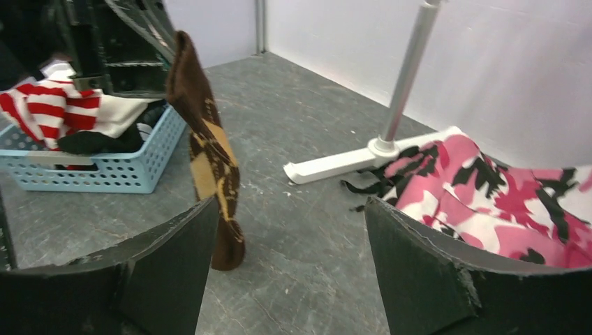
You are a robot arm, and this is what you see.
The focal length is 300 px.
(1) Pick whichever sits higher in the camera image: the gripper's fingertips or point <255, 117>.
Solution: point <255, 117>
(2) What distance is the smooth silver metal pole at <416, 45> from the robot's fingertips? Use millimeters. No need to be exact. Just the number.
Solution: 356
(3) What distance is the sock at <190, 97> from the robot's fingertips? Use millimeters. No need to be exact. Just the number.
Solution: 85
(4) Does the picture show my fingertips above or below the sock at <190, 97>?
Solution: below
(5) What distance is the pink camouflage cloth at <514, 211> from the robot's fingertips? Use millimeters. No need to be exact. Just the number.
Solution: 412
